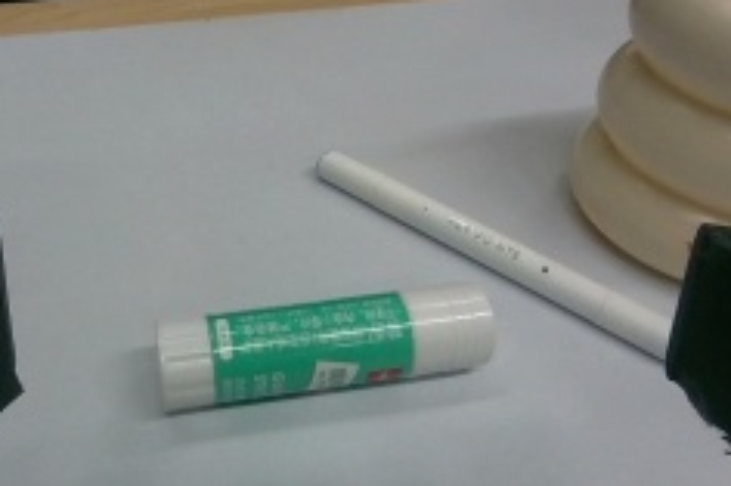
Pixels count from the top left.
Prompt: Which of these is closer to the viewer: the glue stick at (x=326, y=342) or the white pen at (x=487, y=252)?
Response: The nearer one is the glue stick.

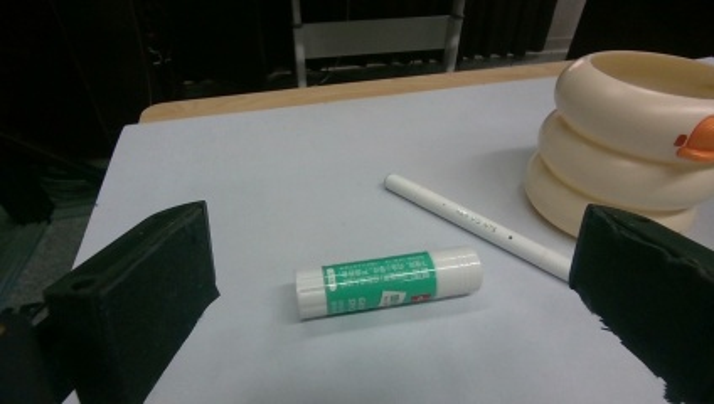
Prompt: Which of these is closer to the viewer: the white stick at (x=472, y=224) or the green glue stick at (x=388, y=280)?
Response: The nearer one is the green glue stick.

